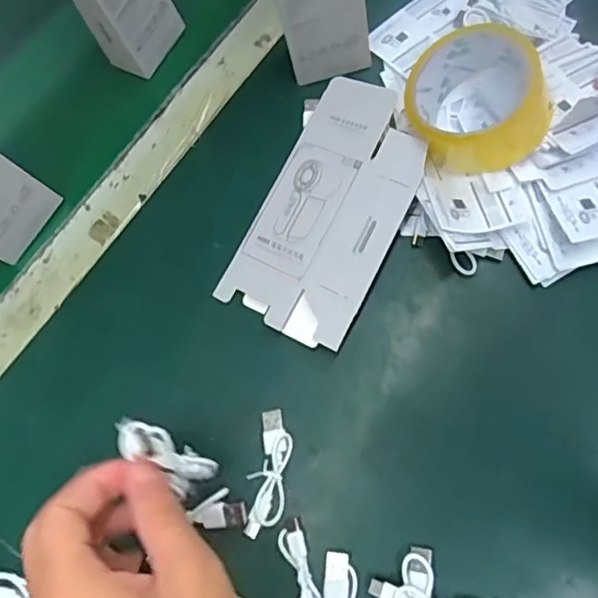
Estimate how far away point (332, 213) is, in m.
0.42
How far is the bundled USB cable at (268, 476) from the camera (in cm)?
37.2
